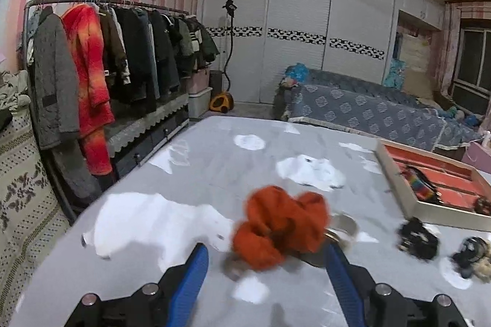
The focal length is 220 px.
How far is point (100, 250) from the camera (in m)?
0.185
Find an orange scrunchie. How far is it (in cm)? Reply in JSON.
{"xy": [282, 223], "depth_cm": 18.5}
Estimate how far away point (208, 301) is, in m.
0.168
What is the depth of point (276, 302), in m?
0.177
